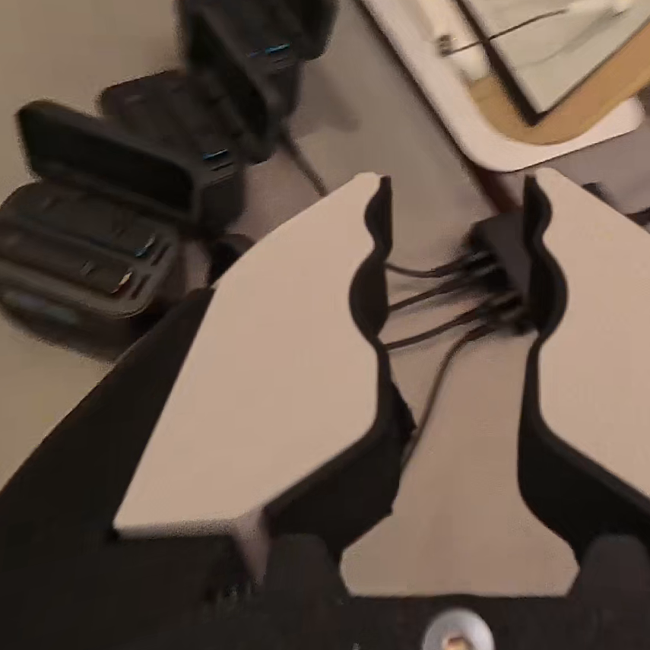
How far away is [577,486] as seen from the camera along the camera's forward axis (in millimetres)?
68

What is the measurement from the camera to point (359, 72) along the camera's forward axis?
1.365ft

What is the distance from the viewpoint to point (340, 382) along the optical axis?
8.2 centimetres

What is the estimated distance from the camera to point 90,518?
0.242ft

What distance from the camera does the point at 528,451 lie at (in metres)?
0.075

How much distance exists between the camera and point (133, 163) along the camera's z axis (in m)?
0.278

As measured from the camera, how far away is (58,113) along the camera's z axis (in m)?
0.269
